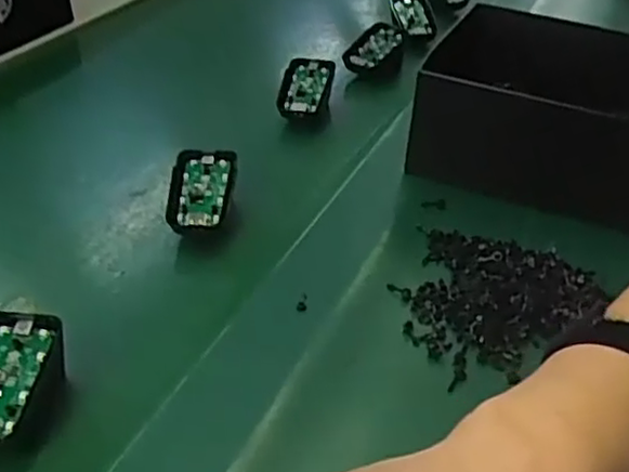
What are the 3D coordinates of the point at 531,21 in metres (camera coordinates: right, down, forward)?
(0.186, -0.185, 0.626)

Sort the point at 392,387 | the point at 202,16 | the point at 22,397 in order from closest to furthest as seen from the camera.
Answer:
1. the point at 22,397
2. the point at 392,387
3. the point at 202,16

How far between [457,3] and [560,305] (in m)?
0.53

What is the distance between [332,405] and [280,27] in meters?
0.81

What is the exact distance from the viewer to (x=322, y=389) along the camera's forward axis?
0.40 metres

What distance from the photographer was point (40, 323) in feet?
1.27

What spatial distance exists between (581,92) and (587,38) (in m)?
0.05

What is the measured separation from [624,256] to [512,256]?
0.348 feet

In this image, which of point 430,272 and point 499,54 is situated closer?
point 430,272

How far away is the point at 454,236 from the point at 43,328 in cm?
26.9

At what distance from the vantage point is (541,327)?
0.44 meters

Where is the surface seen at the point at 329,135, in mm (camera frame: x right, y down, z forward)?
(13, -87, 640)

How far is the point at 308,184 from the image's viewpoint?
1.992 ft

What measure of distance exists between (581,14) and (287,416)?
83.2 centimetres

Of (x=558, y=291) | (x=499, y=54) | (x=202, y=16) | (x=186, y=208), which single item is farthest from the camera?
(x=202, y=16)

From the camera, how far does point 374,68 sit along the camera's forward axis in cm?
71.0

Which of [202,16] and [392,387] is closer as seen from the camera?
[392,387]

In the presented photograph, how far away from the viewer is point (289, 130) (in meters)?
0.63

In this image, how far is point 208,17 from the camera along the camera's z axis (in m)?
1.00

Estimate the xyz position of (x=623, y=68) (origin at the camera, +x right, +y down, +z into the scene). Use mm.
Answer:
(266, -144, 623)

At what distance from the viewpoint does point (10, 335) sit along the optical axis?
0.38 m

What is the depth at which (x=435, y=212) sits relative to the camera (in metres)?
0.53

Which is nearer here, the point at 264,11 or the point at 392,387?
the point at 392,387
